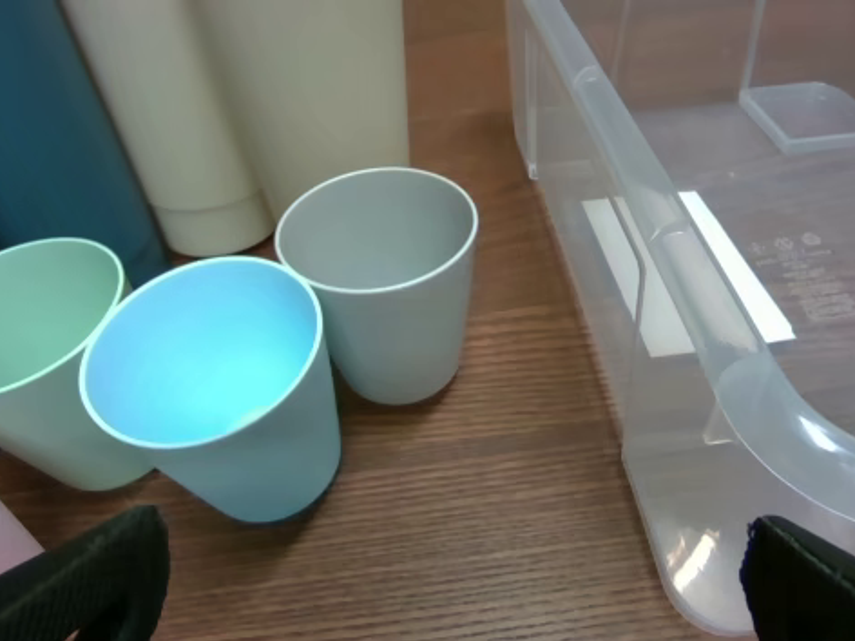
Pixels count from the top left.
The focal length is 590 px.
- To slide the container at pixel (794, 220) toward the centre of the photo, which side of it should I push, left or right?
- right
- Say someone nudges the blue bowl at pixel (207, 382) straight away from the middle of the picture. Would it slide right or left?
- left
